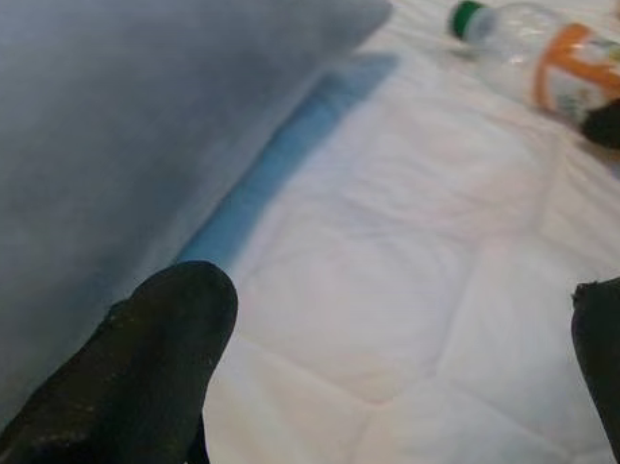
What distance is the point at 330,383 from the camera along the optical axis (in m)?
0.272

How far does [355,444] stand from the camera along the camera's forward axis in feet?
0.852

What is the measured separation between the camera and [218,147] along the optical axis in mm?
275

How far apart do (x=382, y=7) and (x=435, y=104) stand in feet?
0.243

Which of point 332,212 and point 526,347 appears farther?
point 332,212

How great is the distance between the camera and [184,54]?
0.255 metres

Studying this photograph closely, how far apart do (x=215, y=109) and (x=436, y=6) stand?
0.949ft

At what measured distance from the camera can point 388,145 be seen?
36.5 centimetres

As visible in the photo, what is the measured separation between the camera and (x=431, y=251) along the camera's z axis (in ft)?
1.015

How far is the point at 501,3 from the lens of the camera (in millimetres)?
463

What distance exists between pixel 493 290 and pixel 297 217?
0.120m

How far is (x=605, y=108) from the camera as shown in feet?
1.019

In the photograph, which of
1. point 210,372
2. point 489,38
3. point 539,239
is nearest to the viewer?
point 210,372

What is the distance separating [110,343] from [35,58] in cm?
18.5

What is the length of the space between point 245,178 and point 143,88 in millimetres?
121

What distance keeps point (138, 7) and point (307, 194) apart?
14.1 centimetres

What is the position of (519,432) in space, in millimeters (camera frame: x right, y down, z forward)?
(104, 100, 266)

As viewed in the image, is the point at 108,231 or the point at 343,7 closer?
the point at 108,231

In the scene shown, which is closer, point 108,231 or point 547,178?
point 108,231

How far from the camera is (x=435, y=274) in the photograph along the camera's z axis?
0.301 m

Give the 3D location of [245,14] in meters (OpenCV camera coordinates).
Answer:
(-0.032, -0.109, 0.285)

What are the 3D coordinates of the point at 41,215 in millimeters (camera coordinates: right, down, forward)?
(-95, -6, 204)

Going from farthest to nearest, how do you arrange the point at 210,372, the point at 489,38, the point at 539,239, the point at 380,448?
the point at 489,38
the point at 539,239
the point at 380,448
the point at 210,372
